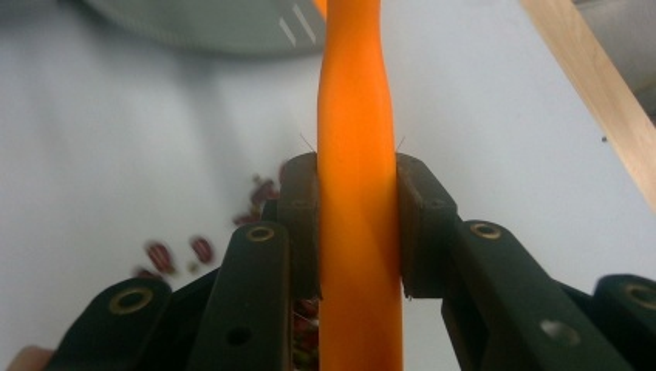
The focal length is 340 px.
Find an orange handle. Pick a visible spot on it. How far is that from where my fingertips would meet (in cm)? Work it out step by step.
Where the fingertips would meet: pixel (353, 211), depth ≈ 11.2 cm
Orange handle: pixel (361, 345), depth ≈ 8.0 cm
Ahead = object depth − fingertip depth = 8.0 − 11.2 = -3.2 cm
Right of the fingertips ≈ -0.1 cm
Down from the fingertips ≈ 3.0 cm
Total distance = √(ahead² + right² + down²) = √((-3.2)² + (-0.1)² + 3.0²) = 4.4 cm
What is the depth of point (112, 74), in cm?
19.2
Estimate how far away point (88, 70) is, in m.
0.19
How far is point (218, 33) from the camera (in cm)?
21.2
